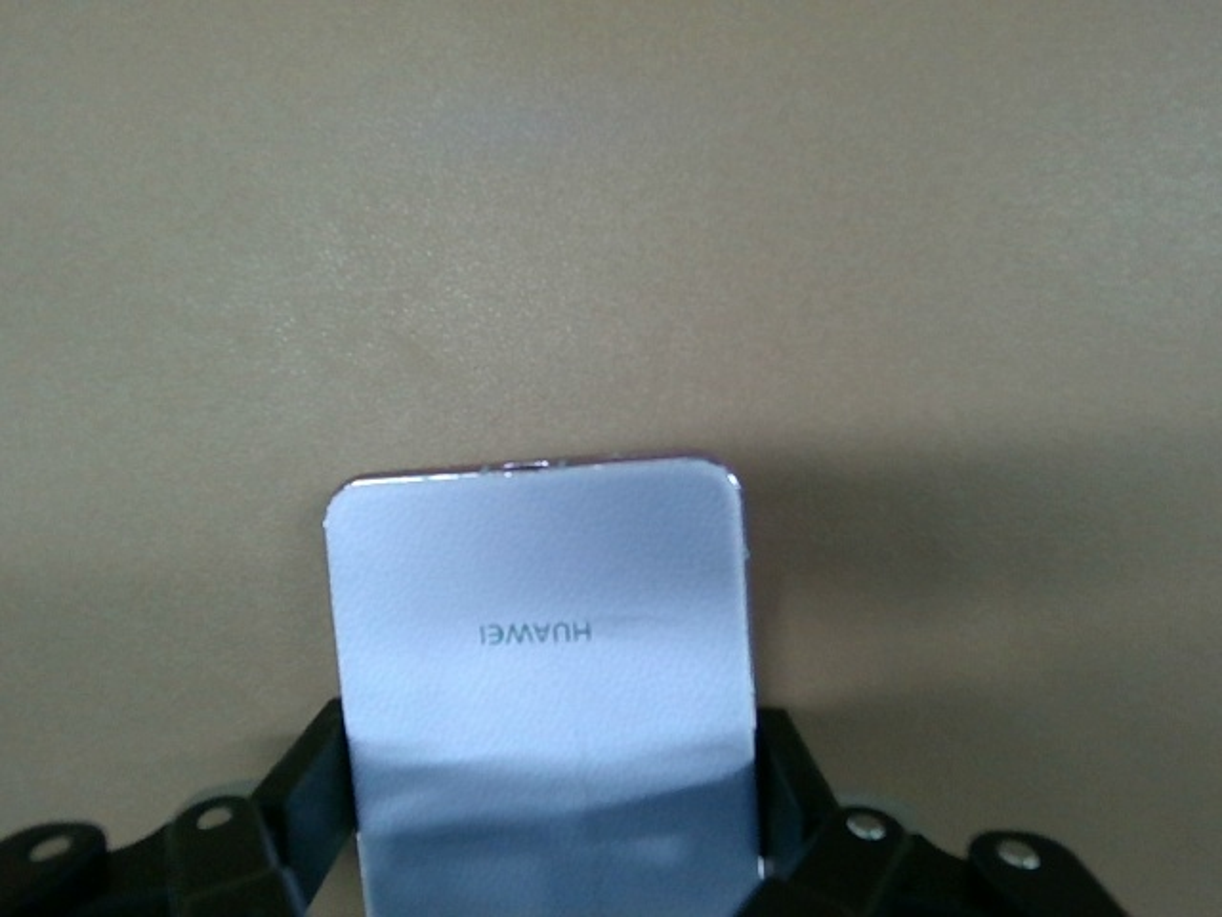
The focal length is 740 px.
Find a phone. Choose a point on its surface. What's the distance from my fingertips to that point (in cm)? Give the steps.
Where the fingertips would meet: at (567, 730), depth ≈ 16.4 cm
Phone: at (545, 644), depth ≈ 13.1 cm
Forward = object depth − fingertip depth = 13.1 − 16.4 = -3.3 cm
Right of the fingertips ≈ -0.2 cm
Down from the fingertips ≈ -2.7 cm
Total distance = √(forward² + right² + down²) = √((-3.3)² + (-0.2)² + (-2.7)²) = 4.3 cm
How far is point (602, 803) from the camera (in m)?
0.132
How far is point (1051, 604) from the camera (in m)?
0.143
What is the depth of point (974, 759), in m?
0.145
